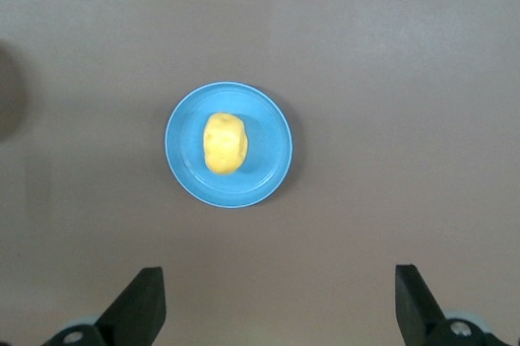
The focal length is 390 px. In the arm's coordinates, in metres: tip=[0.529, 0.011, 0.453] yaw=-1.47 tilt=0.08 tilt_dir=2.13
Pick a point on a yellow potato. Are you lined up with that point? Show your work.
Yellow potato: pixel (225, 138)
Going straight down, the gripper lands at: (317, 123)
Offset right in the image ≈ -0.129 m
Offset up in the image ≈ -0.013 m
Image right, in the arm's axes = (cos(yaw), sin(yaw)) = (cos(-1.47), sin(-1.47)) = (0.101, -0.995)
Image up, in the arm's axes = (-sin(yaw), cos(yaw)) = (0.995, 0.101)
Move = offset right * image right + offset up * image up = -0.129 * (0.101, -0.995) + (-0.013) * (0.995, 0.101) = (-0.026, 0.127) m
Goal = tip + move = (0.529, 0.011) + (-0.026, 0.127) = (0.503, 0.138) m
Distance to move = sqrt((-0.026)^2 + 0.127^2) = 0.130 m
Lined up (within 0.02 m)? 0.130 >= 0.02, so no
